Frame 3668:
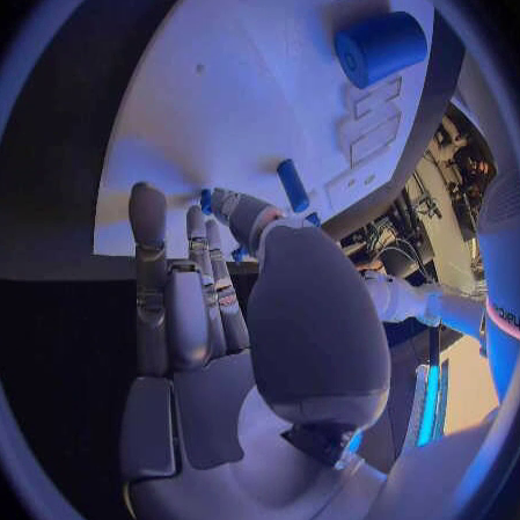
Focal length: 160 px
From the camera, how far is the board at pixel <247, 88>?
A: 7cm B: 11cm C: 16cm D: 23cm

A

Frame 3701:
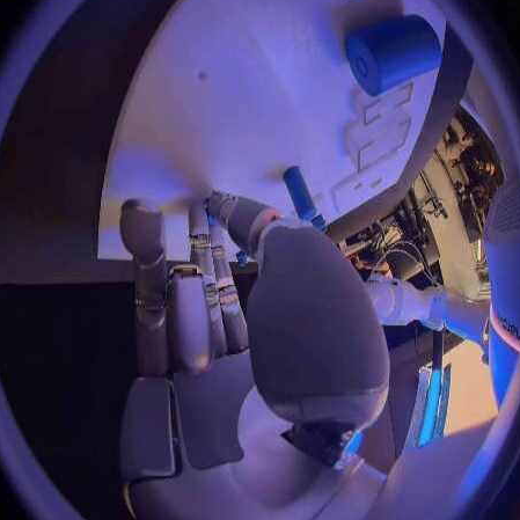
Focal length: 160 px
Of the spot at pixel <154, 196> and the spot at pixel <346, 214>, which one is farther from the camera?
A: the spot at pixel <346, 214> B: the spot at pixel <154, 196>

A

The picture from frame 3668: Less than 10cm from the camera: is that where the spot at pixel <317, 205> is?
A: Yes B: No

B

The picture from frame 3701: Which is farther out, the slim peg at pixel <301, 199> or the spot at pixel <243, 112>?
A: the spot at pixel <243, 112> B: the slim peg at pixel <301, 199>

B

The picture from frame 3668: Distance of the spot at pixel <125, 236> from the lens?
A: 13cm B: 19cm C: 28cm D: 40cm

A

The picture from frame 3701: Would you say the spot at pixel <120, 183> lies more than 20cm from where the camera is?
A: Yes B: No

B

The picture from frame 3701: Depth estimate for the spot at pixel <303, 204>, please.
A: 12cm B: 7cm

A

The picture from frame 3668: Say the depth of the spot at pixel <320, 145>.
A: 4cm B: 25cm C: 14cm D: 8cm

C

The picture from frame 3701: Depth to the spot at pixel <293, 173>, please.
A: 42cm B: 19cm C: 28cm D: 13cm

D

